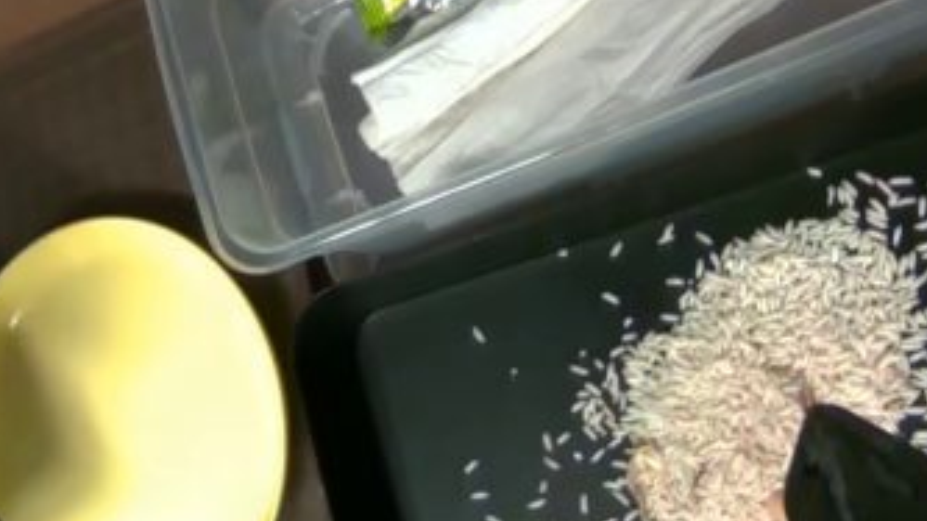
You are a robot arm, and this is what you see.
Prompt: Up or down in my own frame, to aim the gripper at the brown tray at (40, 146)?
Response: down

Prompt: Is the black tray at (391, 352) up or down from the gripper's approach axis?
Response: down

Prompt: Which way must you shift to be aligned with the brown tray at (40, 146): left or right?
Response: left

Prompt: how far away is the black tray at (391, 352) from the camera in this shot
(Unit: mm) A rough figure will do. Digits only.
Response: 366

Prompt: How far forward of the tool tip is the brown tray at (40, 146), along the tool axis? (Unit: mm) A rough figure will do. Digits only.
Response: 347

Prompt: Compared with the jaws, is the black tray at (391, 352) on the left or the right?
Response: right

